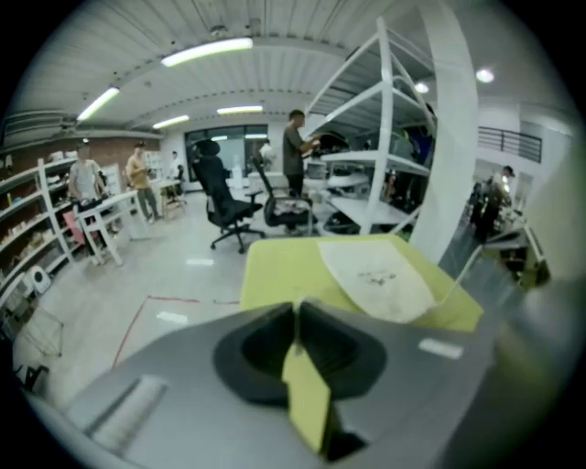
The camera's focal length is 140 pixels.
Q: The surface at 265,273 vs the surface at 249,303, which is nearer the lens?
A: The surface at 249,303
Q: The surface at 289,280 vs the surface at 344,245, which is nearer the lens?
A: The surface at 289,280
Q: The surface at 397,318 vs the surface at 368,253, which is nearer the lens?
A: The surface at 397,318
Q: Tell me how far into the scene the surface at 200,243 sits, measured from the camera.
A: 1.612 metres
